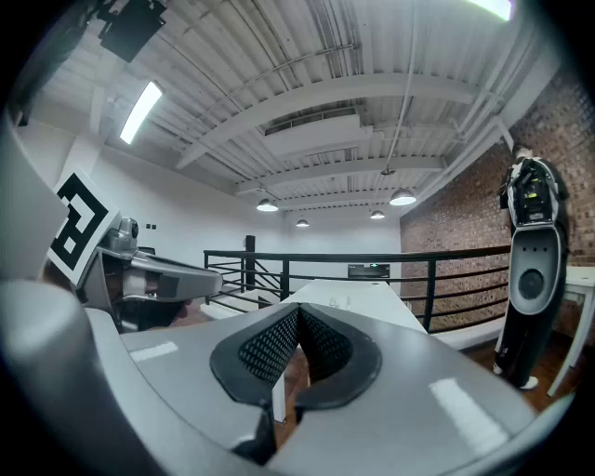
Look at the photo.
Find the depth of the point at (273, 223). (Unit: metres) Round it.

6.7 metres

For this image, determine the depth of the point at (407, 257). (Unit: metres) Round it.

1.0 metres

Along the viewing direction, how far away is the point at (377, 302) (metres)? Round it.

0.6 metres

